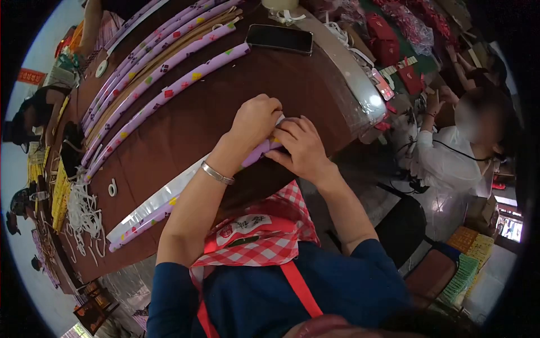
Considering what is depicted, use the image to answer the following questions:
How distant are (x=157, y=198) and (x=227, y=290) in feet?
0.984

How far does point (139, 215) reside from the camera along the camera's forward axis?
367 mm

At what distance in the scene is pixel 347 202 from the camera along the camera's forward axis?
0.317 meters

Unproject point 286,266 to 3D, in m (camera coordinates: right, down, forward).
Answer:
(0.029, 0.127, 0.205)

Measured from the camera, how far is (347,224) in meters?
0.323

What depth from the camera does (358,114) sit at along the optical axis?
0.339 metres

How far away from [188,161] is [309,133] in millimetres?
270

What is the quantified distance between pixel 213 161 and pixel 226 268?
0.167 meters

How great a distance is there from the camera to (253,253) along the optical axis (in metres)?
0.233

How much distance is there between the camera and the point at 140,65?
1.102 ft

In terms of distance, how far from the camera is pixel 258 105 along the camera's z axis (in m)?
0.285

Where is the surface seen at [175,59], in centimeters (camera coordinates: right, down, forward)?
(-23.4, -29.6, 33.6)

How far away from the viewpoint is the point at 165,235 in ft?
0.740

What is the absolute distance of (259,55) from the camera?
35.2 cm

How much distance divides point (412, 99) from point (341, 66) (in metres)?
0.651

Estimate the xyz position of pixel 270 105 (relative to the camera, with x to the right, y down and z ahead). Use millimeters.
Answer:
(11, -122, 299)

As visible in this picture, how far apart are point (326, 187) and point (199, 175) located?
23.2 centimetres

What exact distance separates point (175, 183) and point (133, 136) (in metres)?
0.205
